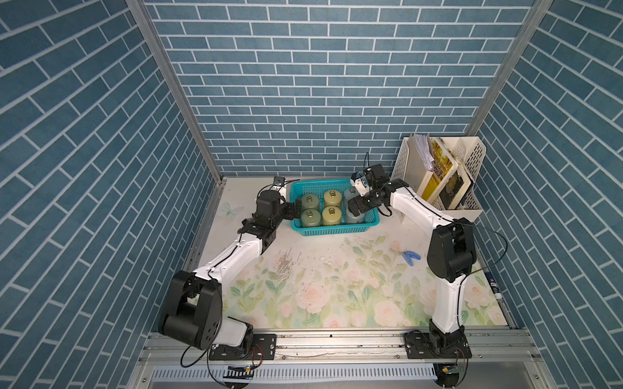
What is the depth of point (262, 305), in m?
0.84
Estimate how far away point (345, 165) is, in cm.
122.8
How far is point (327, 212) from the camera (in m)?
0.98
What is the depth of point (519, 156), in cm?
81.3
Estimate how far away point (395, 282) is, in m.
0.89
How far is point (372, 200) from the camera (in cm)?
81.4
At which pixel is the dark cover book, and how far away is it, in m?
(458, 182), 0.954 m
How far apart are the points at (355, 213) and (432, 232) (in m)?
0.37
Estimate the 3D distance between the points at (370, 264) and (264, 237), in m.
0.49
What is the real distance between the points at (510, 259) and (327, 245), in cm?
67.1
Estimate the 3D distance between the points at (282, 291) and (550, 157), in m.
0.95
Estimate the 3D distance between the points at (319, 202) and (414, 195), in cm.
46.4
